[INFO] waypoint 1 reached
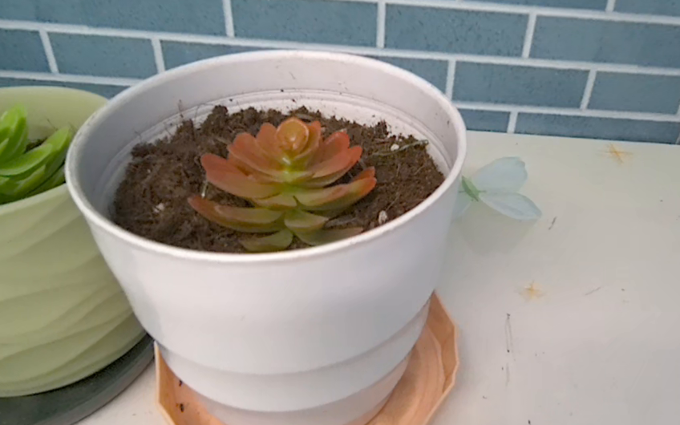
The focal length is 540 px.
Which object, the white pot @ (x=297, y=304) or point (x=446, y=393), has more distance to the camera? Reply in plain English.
From the camera's viewpoint, the farther of the white pot @ (x=297, y=304) and point (x=446, y=393) is point (x=446, y=393).
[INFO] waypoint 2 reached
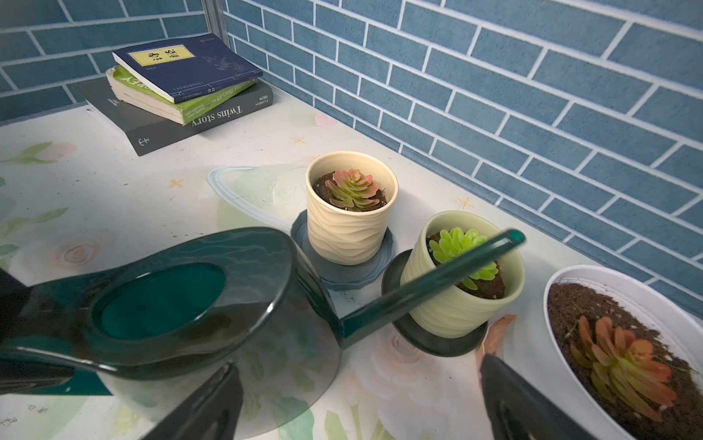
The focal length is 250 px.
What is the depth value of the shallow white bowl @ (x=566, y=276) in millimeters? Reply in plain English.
From where the picture was taken, the shallow white bowl @ (x=566, y=276) is about 220 millimetres away.
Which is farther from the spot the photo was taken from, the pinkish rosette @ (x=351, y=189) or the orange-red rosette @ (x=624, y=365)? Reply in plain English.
Between the pinkish rosette @ (x=351, y=189) and the orange-red rosette @ (x=624, y=365), the greater distance from the camera belongs to the pinkish rosette.
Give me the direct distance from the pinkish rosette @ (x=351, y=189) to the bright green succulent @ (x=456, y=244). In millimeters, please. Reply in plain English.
The Euclidean distance from the pinkish rosette @ (x=351, y=189) to the bright green succulent @ (x=456, y=244) measures 126 millimetres.
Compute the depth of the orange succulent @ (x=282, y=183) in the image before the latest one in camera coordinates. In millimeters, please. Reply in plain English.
From the lens, the orange succulent @ (x=282, y=183) in the image before the latest one is about 194 millimetres away.
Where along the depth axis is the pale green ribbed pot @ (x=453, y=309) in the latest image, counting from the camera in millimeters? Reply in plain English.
The distance from the camera to the pale green ribbed pot @ (x=453, y=309) in the latest image comes out to 231 millimetres.
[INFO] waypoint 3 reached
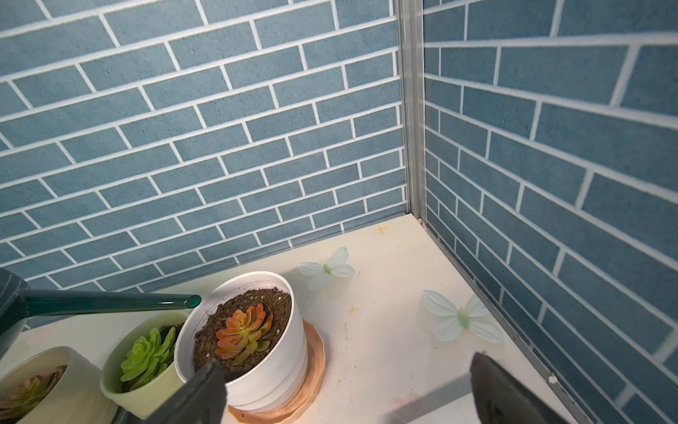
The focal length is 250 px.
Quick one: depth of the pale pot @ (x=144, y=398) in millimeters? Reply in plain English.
From the viewpoint of this photo, the pale pot @ (x=144, y=398) is 267 millimetres away.
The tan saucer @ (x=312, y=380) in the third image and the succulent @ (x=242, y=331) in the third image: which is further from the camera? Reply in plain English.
From the camera's viewpoint, the farther of the tan saucer @ (x=312, y=380) in the third image and the succulent @ (x=242, y=331) in the third image is the tan saucer.
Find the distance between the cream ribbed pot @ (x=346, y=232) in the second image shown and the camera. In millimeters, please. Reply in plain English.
The distance from the camera to the cream ribbed pot @ (x=346, y=232) in the second image shown is 266 millimetres.
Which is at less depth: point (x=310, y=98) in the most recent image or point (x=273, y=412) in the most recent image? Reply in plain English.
Of point (x=310, y=98) in the most recent image and point (x=273, y=412) in the most recent image, nearest the camera position is point (x=273, y=412) in the most recent image.
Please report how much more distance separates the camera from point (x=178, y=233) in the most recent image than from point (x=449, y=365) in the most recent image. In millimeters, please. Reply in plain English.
Compared with point (x=449, y=365) in the most recent image, point (x=178, y=233) in the most recent image is farther from the lens by 209 millimetres.
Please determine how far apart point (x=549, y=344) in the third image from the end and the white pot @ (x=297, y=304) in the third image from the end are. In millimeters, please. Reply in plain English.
The vector from point (x=549, y=344) in the third image from the end to the white pot @ (x=297, y=304) in the third image from the end has a length of 178 millimetres.
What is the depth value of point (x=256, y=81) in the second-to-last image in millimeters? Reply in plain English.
Seen from the camera, point (x=256, y=81) in the second-to-last image lies at a depth of 524 millimetres.
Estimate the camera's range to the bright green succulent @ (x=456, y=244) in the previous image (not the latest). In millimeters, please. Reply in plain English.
The picture puts the bright green succulent @ (x=456, y=244) in the previous image (not the latest) at a depth of 249 millimetres.
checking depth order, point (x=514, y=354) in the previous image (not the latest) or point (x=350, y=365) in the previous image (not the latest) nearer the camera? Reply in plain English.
Of point (x=514, y=354) in the previous image (not the latest) and point (x=350, y=365) in the previous image (not the latest), the shallower in depth is point (x=514, y=354) in the previous image (not the latest).
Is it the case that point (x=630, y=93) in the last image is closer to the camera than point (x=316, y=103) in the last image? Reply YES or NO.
YES.
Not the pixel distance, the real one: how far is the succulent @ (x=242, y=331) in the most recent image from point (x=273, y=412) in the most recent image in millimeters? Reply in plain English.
Between the succulent @ (x=242, y=331) in the most recent image and point (x=273, y=412) in the most recent image, the distance is 108 millimetres.
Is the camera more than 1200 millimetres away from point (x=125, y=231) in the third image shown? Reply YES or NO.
NO.
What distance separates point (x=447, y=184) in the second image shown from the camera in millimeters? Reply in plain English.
Measured from the camera, point (x=447, y=184) in the second image shown is 463 millimetres away.
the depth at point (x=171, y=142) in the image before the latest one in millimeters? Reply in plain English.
Relative to the camera, point (x=171, y=142) in the image before the latest one sits at a depth of 437 millimetres.
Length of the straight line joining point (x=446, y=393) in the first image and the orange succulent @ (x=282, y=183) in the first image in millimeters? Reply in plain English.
The Euclidean distance from point (x=446, y=393) in the first image to the orange succulent @ (x=282, y=183) in the first image measures 114 millimetres.
